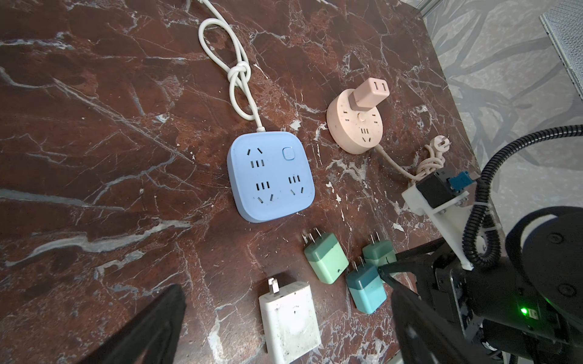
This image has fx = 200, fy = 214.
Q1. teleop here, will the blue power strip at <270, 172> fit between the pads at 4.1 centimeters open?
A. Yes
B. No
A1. B

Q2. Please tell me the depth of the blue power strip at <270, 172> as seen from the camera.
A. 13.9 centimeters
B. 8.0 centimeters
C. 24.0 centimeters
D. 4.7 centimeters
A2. C

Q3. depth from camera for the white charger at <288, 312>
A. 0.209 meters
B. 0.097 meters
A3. A

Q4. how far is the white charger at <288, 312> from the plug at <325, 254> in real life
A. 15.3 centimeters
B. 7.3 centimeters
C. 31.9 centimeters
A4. B

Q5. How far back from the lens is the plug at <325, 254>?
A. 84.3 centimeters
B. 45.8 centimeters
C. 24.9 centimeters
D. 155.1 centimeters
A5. C

